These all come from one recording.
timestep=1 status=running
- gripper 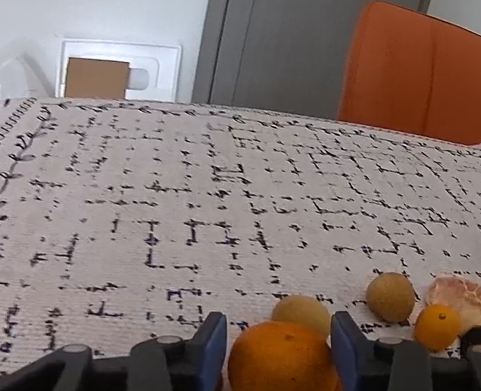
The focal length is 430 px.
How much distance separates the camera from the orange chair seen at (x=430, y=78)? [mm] 768 mm
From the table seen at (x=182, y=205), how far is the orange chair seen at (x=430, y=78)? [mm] 684 mm
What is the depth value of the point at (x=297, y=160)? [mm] 362 mm
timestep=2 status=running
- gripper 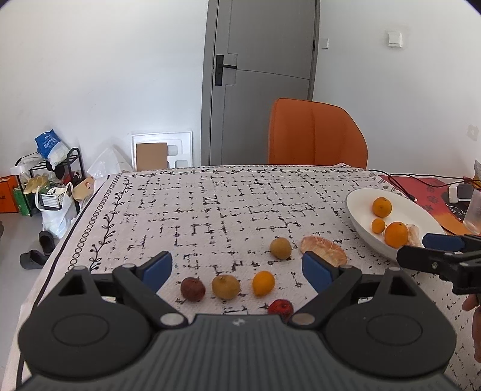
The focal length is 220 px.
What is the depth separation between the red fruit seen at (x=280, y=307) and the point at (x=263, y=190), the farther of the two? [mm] 225 mm
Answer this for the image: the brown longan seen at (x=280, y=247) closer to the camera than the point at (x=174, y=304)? no
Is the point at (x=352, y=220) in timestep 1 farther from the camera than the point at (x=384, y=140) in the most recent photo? no
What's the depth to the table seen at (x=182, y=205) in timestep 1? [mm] 275 mm
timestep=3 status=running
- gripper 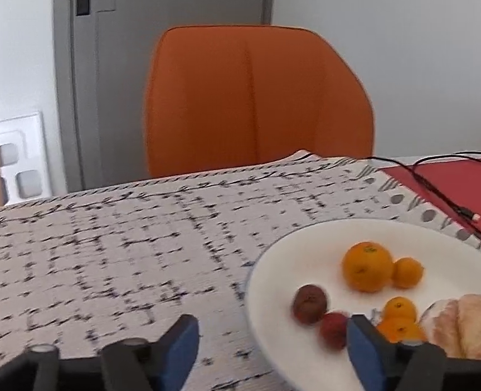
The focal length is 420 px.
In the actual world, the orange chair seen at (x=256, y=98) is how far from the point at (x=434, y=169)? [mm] 370 mm
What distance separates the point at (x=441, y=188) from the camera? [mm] 500 mm
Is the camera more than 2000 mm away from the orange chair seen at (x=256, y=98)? no
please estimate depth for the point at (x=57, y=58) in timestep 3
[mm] 1384 mm
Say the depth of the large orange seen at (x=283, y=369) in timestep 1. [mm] 129 mm
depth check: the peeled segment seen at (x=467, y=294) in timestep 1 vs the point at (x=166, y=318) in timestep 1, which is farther the peeled segment seen at (x=467, y=294) in timestep 1
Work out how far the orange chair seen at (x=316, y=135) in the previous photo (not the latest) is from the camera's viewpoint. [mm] 830 mm
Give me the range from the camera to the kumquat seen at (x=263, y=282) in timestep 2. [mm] 214 mm
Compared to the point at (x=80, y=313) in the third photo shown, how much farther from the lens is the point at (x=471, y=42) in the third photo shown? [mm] 568 mm
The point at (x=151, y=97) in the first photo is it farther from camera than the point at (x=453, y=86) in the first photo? yes
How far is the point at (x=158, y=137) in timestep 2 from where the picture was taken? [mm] 1544 mm
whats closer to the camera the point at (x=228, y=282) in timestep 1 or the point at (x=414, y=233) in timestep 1 the point at (x=228, y=282) in timestep 1
